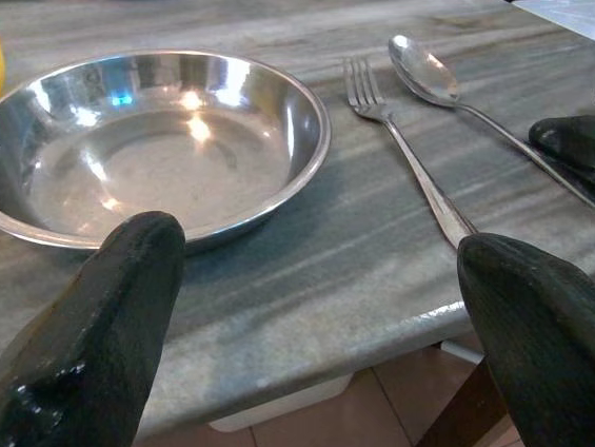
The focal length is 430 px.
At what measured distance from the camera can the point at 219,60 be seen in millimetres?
242

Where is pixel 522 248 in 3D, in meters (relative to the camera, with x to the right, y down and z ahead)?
(0.044, 0.005, 0.084)

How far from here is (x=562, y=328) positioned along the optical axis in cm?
6.6

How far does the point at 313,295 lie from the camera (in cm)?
17.1

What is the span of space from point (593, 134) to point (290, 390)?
0.203 m

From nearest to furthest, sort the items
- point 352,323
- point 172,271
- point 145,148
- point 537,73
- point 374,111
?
point 172,271 < point 352,323 < point 145,148 < point 374,111 < point 537,73

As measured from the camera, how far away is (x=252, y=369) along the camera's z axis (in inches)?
5.85

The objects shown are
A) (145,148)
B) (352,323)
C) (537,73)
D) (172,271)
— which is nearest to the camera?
(172,271)

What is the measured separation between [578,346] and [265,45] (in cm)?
32.6

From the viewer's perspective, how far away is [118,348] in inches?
2.56

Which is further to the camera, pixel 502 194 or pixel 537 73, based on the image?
pixel 537 73

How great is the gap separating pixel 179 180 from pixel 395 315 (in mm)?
120

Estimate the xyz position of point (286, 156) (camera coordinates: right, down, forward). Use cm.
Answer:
(-0.5, -3.4, 21.7)

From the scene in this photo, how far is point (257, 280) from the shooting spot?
0.174 metres

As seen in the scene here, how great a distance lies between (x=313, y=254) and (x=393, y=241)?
1.49 inches

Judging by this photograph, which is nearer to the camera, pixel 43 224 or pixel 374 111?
pixel 43 224

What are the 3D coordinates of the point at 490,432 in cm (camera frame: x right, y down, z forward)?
(27.1, 29.5, 60.8)

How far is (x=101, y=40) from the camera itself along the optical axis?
0.327 meters

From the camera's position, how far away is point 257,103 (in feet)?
0.780

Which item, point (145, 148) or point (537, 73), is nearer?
point (145, 148)

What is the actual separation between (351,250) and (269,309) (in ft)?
0.155

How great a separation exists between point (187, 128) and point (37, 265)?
10.5 centimetres

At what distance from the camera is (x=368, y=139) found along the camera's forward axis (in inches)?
9.89
